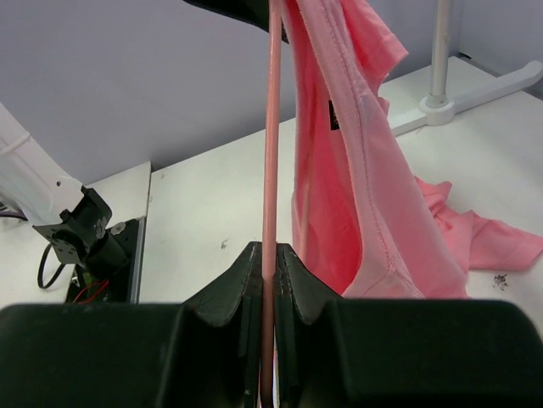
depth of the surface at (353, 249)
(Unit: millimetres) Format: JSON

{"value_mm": 207}

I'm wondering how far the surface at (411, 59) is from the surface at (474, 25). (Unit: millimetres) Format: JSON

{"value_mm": 127}

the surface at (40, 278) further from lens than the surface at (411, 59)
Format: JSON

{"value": false}

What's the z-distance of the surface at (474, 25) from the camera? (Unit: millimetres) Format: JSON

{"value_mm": 669}

